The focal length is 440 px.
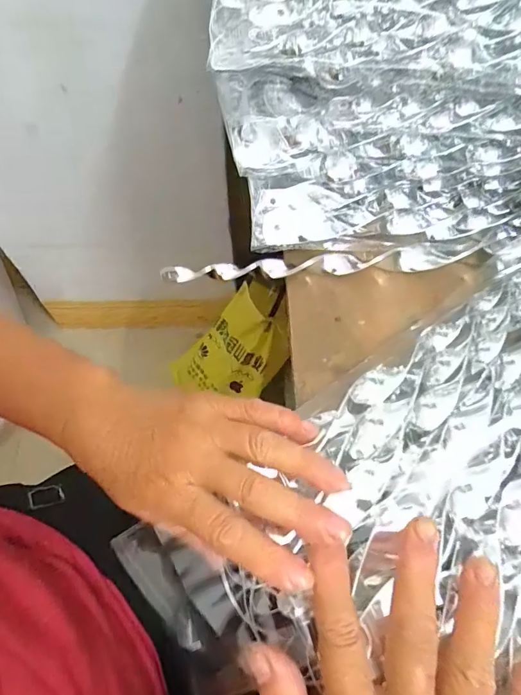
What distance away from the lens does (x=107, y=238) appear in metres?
0.845

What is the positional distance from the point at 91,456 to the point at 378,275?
23.7 centimetres

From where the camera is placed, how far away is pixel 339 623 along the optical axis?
0.194 m

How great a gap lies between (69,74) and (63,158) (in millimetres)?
147

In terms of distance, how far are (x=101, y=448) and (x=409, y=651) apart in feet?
0.584

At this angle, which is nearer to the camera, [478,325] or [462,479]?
[462,479]

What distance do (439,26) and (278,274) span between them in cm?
17.1

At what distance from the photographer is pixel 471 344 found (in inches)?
11.08

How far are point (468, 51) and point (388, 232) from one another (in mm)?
116

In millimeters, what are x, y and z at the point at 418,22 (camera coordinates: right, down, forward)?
(84, -174, 235)

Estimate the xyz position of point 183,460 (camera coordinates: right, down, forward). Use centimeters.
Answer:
(-4.1, 5.9, 23.1)

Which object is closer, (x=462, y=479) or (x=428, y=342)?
(x=462, y=479)

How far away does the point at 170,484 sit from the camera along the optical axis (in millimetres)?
226

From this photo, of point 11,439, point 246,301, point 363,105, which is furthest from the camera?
point 11,439

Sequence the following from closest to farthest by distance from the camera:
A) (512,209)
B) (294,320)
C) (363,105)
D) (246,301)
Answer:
(363,105)
(294,320)
(512,209)
(246,301)

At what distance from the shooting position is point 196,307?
3.602ft

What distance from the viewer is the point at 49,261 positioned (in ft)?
2.802

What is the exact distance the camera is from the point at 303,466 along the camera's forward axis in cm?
22.6

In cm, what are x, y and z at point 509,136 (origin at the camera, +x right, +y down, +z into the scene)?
(16.7, -14.1, 29.5)

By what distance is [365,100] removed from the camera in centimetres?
27.0

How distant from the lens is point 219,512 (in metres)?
0.217

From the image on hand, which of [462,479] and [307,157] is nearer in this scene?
[462,479]
